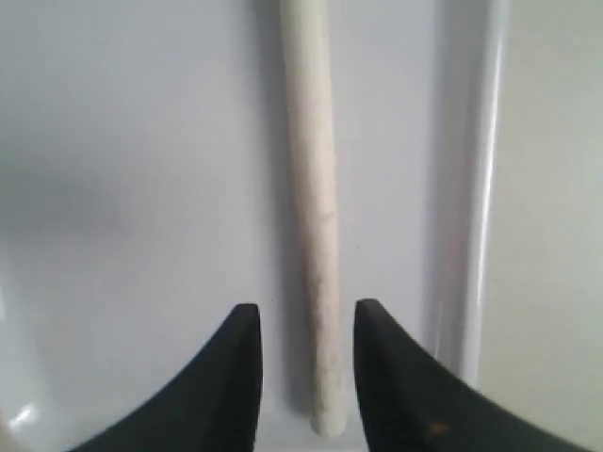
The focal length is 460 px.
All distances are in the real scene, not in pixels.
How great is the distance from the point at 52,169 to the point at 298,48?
0.10m

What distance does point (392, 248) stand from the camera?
18.4 cm

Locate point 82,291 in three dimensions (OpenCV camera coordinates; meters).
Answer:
(-0.088, 0.033, 0.190)

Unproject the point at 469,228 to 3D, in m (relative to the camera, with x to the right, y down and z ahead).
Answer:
(0.065, 0.007, 0.180)

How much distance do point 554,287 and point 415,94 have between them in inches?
4.00

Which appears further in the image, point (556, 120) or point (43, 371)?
point (43, 371)

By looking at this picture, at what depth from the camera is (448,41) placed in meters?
0.16

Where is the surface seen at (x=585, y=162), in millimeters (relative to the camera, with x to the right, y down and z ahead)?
(108, -18, 178)

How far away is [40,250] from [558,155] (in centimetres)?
20.2

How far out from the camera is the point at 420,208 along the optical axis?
17.9cm

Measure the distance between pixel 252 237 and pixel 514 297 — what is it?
11.1cm

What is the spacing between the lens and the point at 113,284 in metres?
0.19

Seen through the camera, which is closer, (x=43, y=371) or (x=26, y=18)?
(x=26, y=18)

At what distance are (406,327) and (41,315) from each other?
0.493 feet

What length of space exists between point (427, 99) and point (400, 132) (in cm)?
1.4

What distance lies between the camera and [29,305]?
7.48 inches

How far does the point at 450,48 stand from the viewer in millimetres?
159

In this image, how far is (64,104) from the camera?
0.541 ft

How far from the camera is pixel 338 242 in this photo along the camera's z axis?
18.3 centimetres

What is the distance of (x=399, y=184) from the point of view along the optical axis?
0.577 feet

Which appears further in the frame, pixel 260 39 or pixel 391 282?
pixel 391 282
